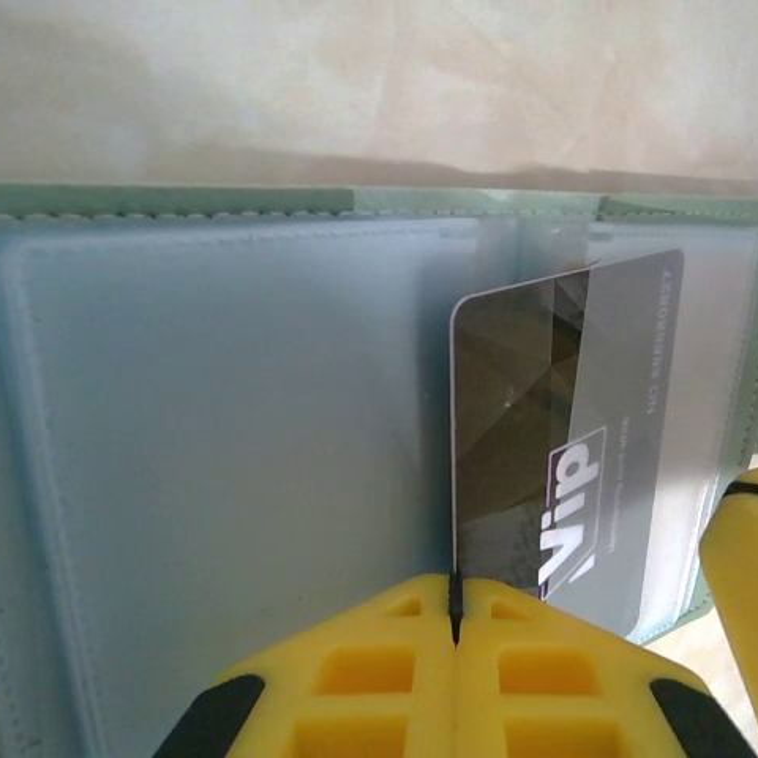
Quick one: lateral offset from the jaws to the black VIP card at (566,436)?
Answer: right by 1.9 cm
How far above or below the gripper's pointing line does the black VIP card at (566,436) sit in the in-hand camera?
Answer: up by 1.7 cm
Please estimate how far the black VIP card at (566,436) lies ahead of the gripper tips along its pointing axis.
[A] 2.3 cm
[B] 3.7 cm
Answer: [A]
